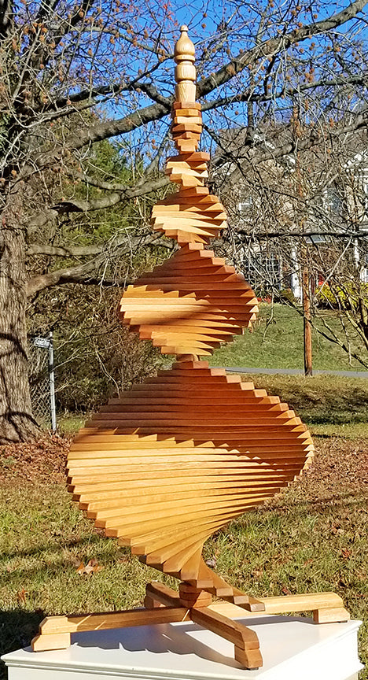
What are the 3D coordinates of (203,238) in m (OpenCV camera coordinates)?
(0.08, -0.44, 3.46)

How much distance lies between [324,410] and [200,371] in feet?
41.5

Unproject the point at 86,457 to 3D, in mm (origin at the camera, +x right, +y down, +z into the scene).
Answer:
(-382, 459, 3115)

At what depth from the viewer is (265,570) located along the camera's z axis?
5.28m

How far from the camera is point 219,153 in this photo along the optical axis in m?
7.41

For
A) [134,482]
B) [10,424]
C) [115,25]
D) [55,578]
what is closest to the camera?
[134,482]

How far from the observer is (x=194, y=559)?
3297 millimetres

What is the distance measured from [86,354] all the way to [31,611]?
862 centimetres

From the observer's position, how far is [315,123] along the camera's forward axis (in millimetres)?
7195

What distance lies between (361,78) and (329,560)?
4016 mm

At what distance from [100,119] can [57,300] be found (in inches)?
154

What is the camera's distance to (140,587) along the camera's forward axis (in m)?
5.03

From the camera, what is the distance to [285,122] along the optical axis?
775 centimetres

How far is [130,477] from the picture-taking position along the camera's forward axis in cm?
309

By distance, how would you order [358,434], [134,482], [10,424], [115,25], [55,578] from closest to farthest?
[134,482] < [55,578] < [115,25] < [10,424] < [358,434]

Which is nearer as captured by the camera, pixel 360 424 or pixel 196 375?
pixel 196 375

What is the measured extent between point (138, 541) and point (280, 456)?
0.65 meters

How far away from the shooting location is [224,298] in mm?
3174

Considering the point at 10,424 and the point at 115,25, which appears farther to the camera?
the point at 10,424

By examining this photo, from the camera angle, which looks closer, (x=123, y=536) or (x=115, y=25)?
(x=123, y=536)

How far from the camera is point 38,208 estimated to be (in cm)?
882

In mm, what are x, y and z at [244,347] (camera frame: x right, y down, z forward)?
(1777, 218, 23250)

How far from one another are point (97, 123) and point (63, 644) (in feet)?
24.8
